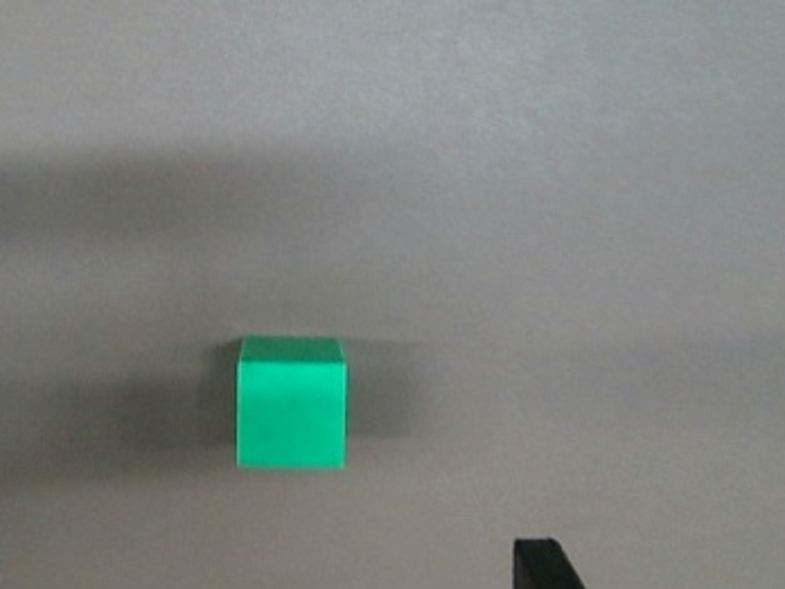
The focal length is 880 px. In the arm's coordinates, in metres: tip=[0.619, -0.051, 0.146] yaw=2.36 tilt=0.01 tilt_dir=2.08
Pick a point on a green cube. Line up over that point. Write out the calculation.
Green cube: pixel (292, 375)
Going straight down, the gripper lands at: (275, 378)
Offset right in the picture ≈ 0.006 m
Offset up in the picture ≈ 0.001 m
Picture right, in the arm's axes = (cos(yaw), sin(yaw)) = (cos(2.36), sin(2.36)) = (-0.710, 0.704)
Picture up, in the arm's axes = (-sin(yaw), cos(yaw)) = (-0.704, -0.710)
Move = offset right × picture right + offset up × picture up = 0.006 × (-0.710, 0.704) + 0.001 × (-0.704, -0.710) = (-0.005, 0.004) m
Goal = tip + move = (0.619, -0.051) + (-0.005, 0.004) = (0.614, -0.047) m
Length of the move = √((-0.005)² + 0.004²) = 0.006 m
Lined up already (within 0.02 m)? 0.006 < 0.02, so yes
